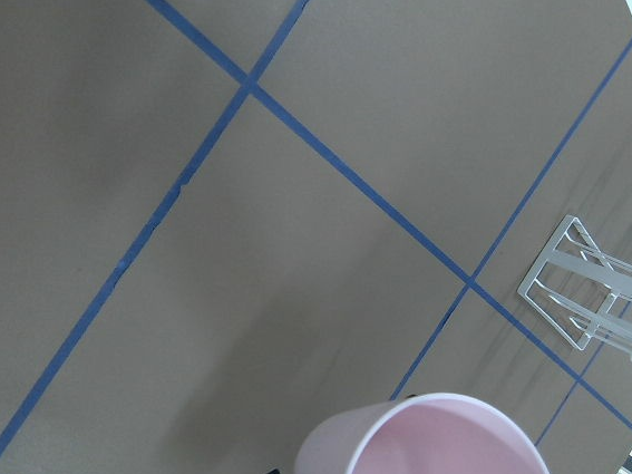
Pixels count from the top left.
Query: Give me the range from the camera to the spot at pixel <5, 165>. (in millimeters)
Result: Around 363 mm.
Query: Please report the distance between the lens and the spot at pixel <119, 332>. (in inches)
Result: Around 17.5 in.
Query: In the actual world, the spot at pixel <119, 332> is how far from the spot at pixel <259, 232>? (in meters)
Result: Around 0.152 m.
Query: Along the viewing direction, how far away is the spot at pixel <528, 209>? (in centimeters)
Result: Around 68.8 cm.
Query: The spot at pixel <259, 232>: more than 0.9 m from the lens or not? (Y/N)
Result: N.
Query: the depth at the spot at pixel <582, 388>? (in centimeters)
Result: Around 92.7 cm.
